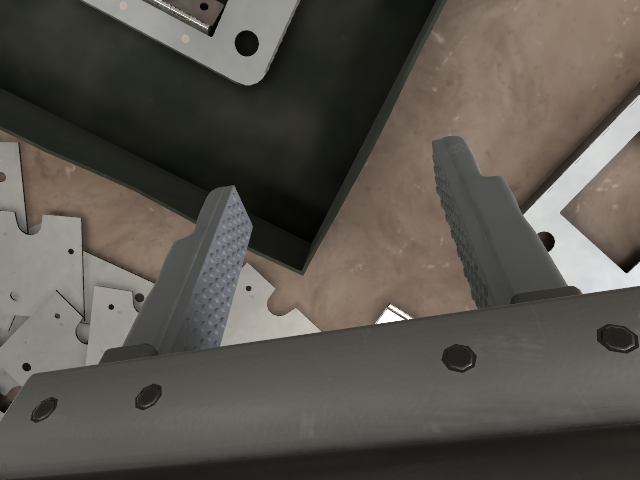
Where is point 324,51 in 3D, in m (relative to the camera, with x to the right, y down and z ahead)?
(0.003, -0.106, 0.237)

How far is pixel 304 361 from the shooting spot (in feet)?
0.221

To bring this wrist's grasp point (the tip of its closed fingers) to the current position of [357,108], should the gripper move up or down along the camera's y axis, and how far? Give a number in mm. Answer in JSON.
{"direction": "up", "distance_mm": 56}

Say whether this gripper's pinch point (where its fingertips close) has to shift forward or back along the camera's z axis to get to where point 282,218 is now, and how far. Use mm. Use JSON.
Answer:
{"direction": "forward", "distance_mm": 104}

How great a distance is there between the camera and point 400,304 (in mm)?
267

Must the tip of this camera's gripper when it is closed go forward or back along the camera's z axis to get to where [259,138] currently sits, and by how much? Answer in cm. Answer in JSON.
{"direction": "forward", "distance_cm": 9.5}

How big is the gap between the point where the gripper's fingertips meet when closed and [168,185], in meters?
0.112

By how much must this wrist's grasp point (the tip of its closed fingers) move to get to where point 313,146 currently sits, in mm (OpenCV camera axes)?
(-9, -36, 95)

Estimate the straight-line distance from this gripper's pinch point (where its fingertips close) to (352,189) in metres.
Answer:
0.102

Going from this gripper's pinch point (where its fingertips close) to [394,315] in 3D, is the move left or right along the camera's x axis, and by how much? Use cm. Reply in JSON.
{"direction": "right", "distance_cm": 4.1}

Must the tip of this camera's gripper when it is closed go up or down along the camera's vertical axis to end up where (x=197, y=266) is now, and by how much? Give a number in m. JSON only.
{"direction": "down", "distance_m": 0.027}

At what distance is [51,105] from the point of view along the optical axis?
0.250m

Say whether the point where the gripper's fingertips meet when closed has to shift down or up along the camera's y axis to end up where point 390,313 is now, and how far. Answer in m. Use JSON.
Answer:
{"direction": "down", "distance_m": 0.066}

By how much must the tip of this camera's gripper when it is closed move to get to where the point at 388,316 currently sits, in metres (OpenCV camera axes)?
(0.038, 0.067, 0.112)

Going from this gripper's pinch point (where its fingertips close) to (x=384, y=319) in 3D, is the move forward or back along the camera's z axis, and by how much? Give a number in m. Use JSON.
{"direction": "forward", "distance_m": 0.112}

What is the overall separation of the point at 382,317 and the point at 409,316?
0.055 ft

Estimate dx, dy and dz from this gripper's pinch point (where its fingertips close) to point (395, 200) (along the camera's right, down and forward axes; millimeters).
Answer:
(40, -4, 101)

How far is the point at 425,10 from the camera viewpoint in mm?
231
